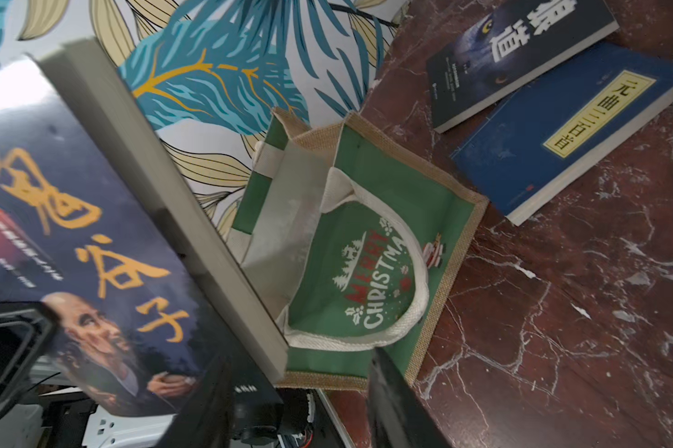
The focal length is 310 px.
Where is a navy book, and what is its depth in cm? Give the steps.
Pixel: (554, 129)
Edge pixels: (542, 76), (605, 155)
Size in the image = √((605 - 542)² + (155 - 76)²) = 101 px
True size ≈ 11.6 cm
Distance from the camera = focal length × true size / size in the image = 310 × 11.6 / 101 = 35.6 cm
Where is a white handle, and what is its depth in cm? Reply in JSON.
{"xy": [343, 192], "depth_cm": 27.5}
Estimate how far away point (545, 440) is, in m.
0.277
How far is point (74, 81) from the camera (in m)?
0.109
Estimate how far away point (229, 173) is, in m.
0.668
